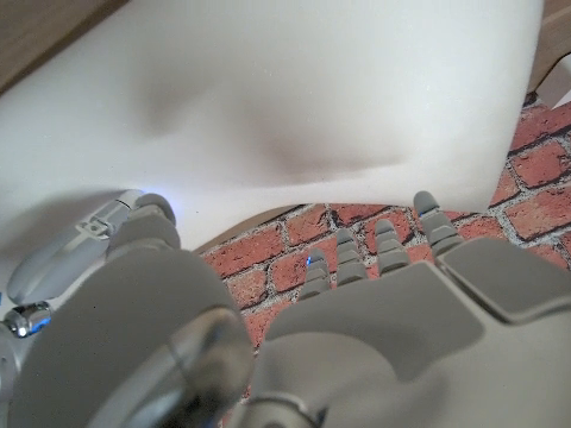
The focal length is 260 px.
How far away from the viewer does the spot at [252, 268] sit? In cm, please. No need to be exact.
Around 54 cm.

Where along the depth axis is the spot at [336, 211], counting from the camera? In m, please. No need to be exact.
Around 0.51 m.

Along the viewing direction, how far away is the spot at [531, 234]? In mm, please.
Around 395 mm.

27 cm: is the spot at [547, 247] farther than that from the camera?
Yep.

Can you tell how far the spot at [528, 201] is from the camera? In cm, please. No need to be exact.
Around 41 cm.

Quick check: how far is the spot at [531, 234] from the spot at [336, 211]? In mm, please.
Around 326 mm.

